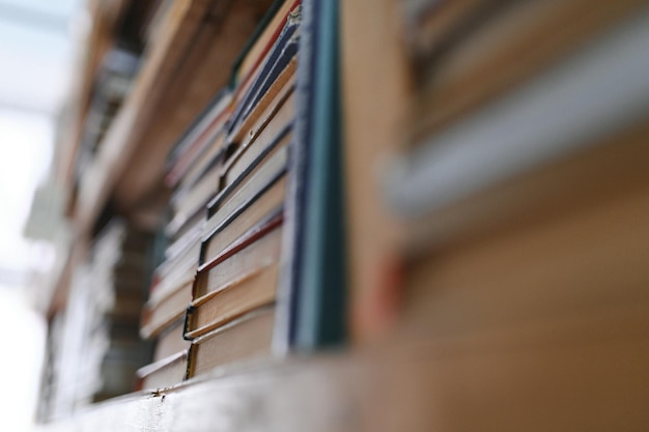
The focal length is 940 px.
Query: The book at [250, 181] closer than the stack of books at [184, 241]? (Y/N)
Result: Y
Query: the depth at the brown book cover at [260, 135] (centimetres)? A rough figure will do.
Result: 89 centimetres
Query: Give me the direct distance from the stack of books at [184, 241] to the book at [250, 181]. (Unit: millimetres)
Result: 305 millimetres
